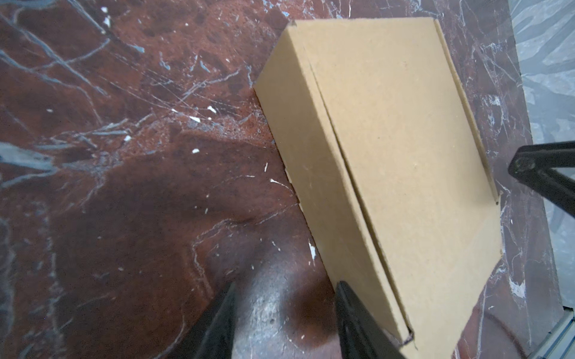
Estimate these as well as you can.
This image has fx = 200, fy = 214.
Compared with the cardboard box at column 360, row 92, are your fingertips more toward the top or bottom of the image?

Bottom.

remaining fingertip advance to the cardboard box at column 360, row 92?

5.2 centimeters.

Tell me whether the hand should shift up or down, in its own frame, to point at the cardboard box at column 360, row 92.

Up.

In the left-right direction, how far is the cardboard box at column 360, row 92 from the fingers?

Right: 3.9 centimeters.

